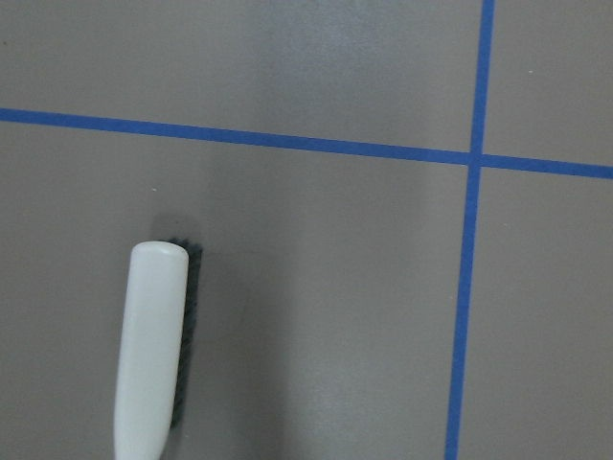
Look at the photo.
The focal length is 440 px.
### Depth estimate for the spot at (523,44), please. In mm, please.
about 353 mm

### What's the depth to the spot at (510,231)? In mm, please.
about 349 mm

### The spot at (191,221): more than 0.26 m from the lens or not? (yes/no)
yes

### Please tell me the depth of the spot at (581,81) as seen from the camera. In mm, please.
about 352 mm

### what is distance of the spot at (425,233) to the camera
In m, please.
about 0.348 m

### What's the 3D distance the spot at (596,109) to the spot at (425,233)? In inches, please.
about 6.7 in

